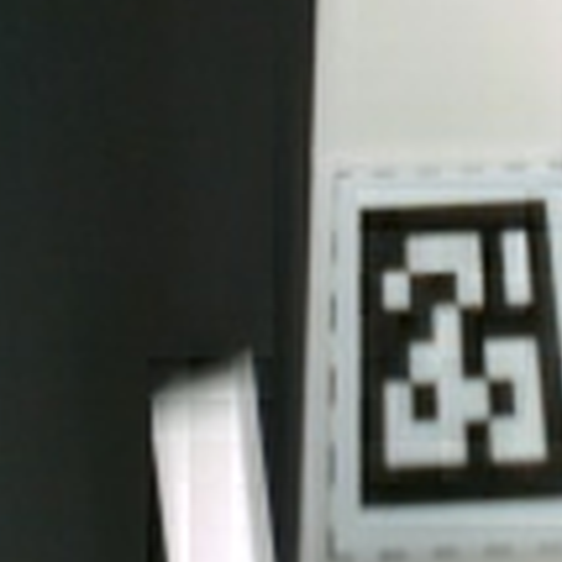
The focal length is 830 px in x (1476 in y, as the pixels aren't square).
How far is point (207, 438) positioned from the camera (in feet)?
0.724

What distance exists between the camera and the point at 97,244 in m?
0.240

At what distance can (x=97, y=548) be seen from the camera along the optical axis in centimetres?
24.2

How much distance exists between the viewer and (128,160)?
0.782 feet

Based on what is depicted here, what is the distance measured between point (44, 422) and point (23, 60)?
0.056m

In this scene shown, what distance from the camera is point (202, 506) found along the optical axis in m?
0.221

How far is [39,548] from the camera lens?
24.4cm

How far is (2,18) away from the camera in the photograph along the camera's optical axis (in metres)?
0.241

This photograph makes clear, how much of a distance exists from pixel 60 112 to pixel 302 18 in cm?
6.8

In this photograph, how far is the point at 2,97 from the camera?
0.792ft

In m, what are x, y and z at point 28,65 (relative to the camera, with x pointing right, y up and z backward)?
(-0.068, 0.033, -0.241)

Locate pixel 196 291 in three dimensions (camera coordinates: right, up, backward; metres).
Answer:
(-0.023, -0.002, -0.238)

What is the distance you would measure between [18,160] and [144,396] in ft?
0.163

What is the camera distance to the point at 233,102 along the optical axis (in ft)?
0.771

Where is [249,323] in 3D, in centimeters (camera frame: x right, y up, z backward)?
(-0.9, -0.7, -23.6)

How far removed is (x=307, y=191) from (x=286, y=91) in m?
0.017
